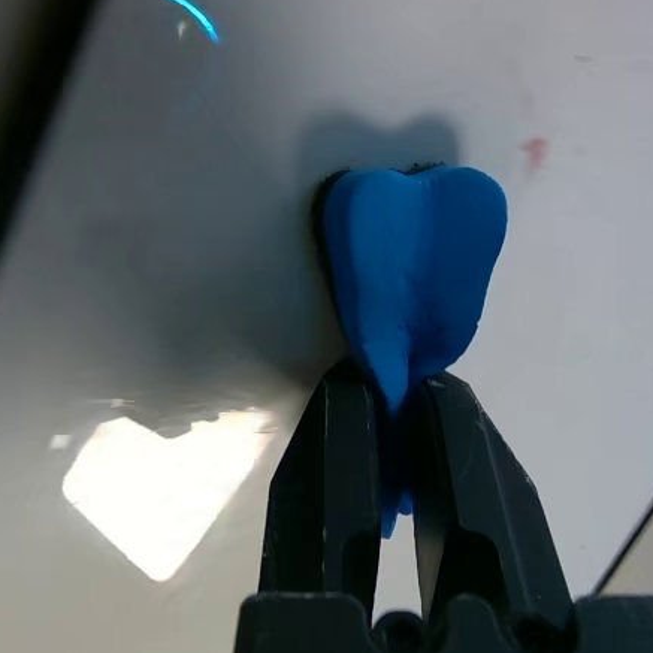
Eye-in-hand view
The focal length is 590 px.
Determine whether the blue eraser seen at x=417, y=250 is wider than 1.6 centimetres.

yes

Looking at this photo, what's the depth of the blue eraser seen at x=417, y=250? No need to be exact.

Approximately 11 centimetres.

